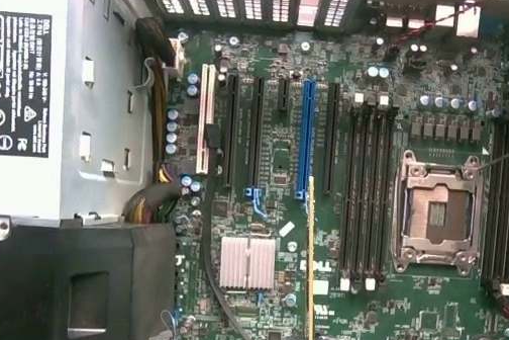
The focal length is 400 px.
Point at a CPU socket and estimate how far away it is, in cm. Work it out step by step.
Pixel: (437, 198)
Edge pixels: (434, 263), (440, 165)
Size in pixels = √((440 - 434)² + (263 - 165)²) = 98 px
True size ≈ 8.3 cm
Depth = focal length · true size / size in pixels = 400 · 8.3 / 98 = 33.9 cm
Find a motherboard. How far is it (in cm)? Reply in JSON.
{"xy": [393, 124], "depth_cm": 32.9}
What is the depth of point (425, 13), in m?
0.313
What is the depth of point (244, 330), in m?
0.336
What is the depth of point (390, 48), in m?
0.318
